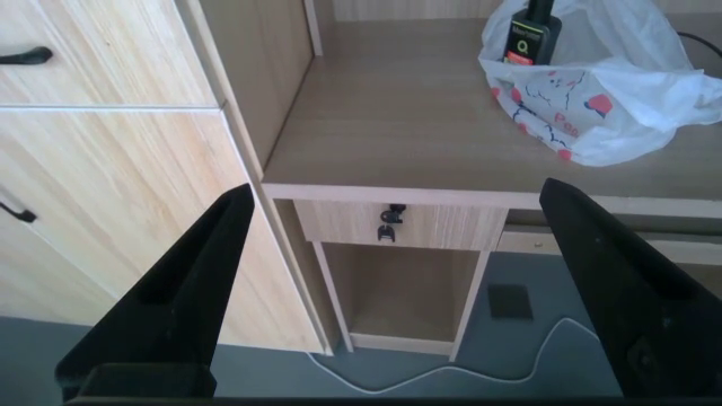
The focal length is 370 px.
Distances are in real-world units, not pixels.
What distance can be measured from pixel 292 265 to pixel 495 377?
672 mm

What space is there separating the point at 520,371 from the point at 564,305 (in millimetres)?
238

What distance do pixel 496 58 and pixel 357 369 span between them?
0.823 metres

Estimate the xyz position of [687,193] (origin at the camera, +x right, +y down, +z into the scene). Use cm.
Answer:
(37.3, -2.3, 43.0)

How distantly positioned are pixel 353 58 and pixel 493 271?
78.5cm

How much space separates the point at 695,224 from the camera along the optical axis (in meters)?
0.509

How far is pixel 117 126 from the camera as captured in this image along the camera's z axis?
1.422 feet

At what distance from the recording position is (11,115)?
437 millimetres

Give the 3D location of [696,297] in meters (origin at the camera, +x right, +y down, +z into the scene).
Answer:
(0.068, 0.017, 0.077)

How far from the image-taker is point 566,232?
11.3 centimetres

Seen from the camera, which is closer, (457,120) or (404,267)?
(457,120)

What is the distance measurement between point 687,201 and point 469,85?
0.320m

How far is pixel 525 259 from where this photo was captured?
1.151 metres

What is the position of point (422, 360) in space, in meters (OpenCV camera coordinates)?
(0.158, 0.404, 1.014)

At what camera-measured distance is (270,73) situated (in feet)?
1.623

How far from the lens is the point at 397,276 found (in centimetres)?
102.0

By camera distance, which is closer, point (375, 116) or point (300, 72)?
point (375, 116)

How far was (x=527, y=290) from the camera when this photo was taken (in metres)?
1.103

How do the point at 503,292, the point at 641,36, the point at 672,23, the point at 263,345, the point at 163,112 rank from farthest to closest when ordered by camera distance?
the point at 503,292
the point at 263,345
the point at 672,23
the point at 641,36
the point at 163,112

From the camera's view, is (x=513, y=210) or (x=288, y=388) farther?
(x=288, y=388)

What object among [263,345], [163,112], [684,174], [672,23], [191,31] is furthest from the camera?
[263,345]

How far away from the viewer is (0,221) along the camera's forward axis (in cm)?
62.7

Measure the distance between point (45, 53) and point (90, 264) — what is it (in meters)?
0.483
